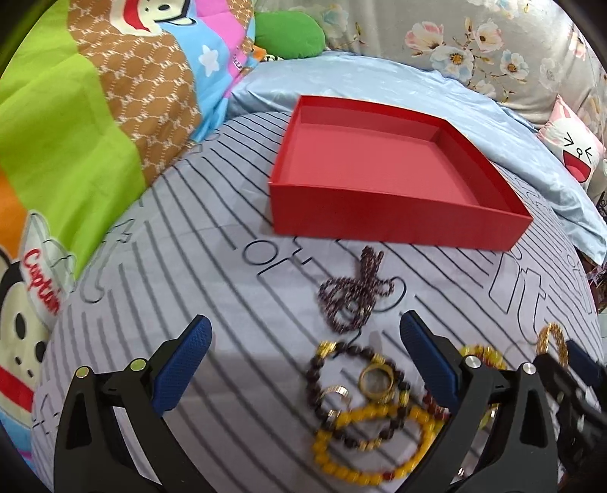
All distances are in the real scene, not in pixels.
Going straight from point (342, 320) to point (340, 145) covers 0.226 m.
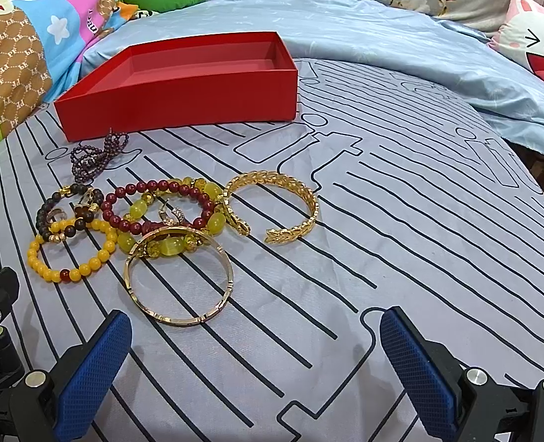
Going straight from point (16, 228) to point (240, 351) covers 0.201 m.
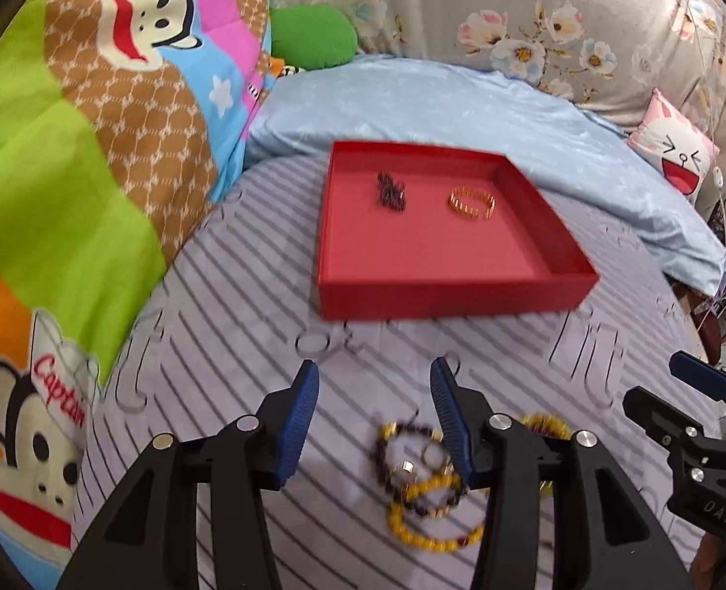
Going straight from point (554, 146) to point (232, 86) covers 0.587 m.
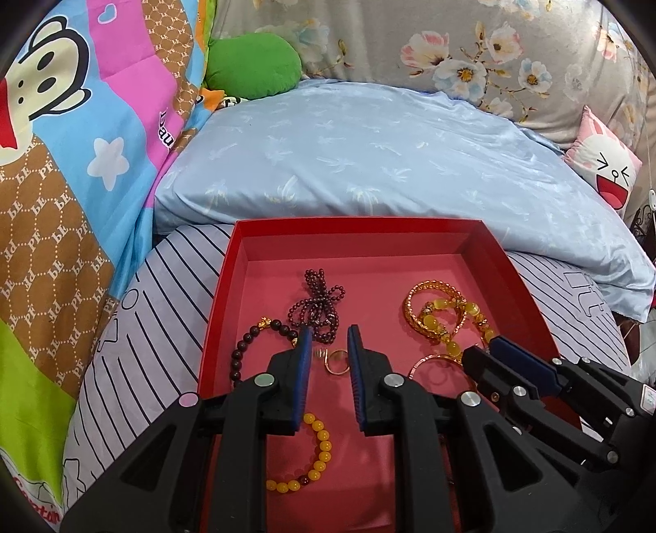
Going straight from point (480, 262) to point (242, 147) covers 0.348 m.
